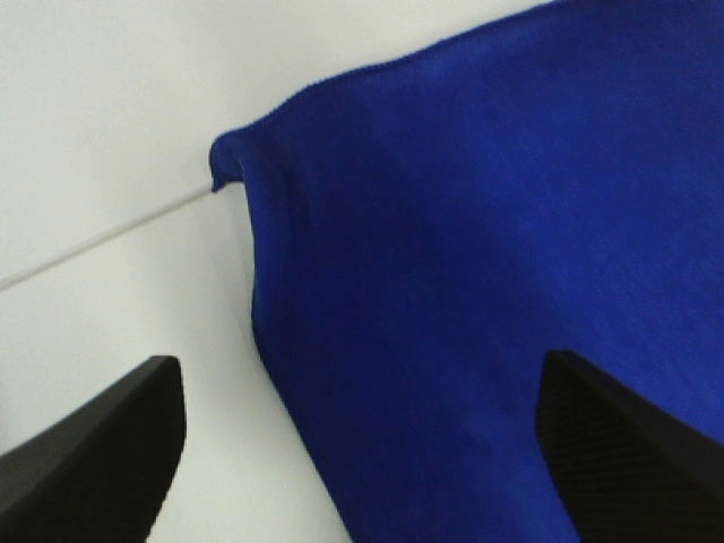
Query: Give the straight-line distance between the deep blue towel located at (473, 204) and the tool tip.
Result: About 14.5 cm.
